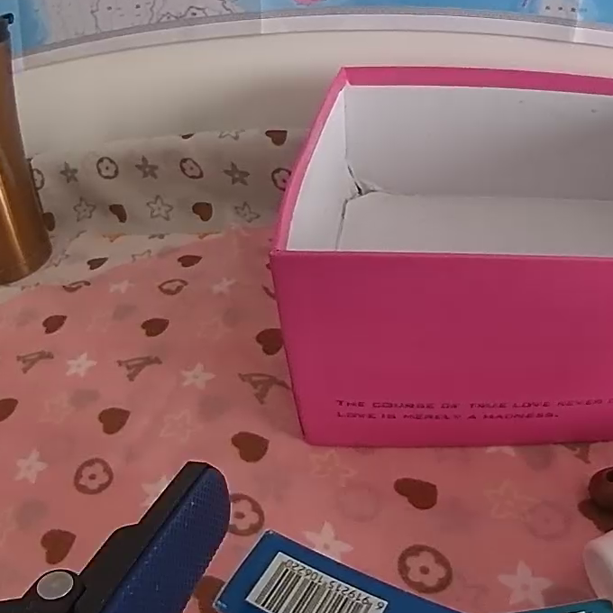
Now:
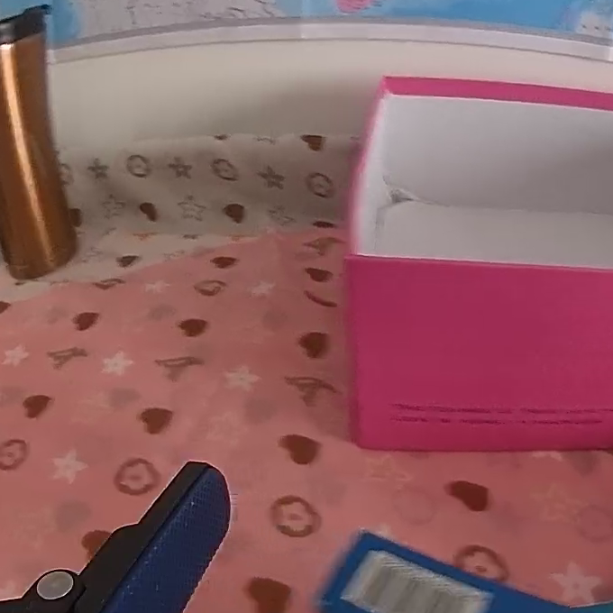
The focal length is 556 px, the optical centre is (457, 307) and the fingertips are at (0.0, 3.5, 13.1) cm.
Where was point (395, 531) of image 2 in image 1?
[336, 529]
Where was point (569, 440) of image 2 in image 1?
[521, 435]
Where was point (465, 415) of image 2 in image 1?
[410, 410]
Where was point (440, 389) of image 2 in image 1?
[377, 383]
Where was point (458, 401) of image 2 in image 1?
[403, 396]
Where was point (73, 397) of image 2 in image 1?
[38, 398]
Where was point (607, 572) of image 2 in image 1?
[557, 573]
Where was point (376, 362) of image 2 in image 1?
[316, 358]
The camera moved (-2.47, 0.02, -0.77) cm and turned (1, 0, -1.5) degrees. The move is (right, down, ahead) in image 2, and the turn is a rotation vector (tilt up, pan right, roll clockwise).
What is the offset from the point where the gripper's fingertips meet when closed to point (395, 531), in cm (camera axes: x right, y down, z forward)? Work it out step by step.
Match in image 1: (336, 529)
Lens distortion: too large to triangulate
Estimated depth ≈ 21.6 cm
Right of the camera ≈ -2.5 cm
Down from the camera ≈ 9.3 cm
From the fingertips = (right, down, depth) - fingertips = (-2.5, 9.3, 21.6) - (0.0, 3.5, 13.1) = (-2.5, 5.8, 8.5) cm
Is that point where the fingertips would close? no
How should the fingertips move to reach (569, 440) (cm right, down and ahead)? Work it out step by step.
Match in image 1: (521, 435)
Lens distortion: small
Corrected for the turn = (521, 435) rotated by (-1, 0, 1.5) degrees = (518, 447)
Disparity in x = 518 - 569 = -51 px
Pixels from centre = 518 - 457 = 61 px
Depth = (focal length * move right - pixels from centre * move ahead) / disparity = (556 * (-2.47) - 61 * (-0.77)) / (-51) = (-1373.32 - (-46.97)) / (-51) = -1326.35 / (-51) = 26.0 cm
Right of the camera ≈ 5.4 cm
Down from the camera ≈ 6.4 cm
From the fingertips = (right, down, depth) - fingertips = (5.4, 6.4, 26.0) - (0.0, 3.5, 13.1) = (5.4, 2.9, 12.9) cm
Is that point where the fingertips would close? no
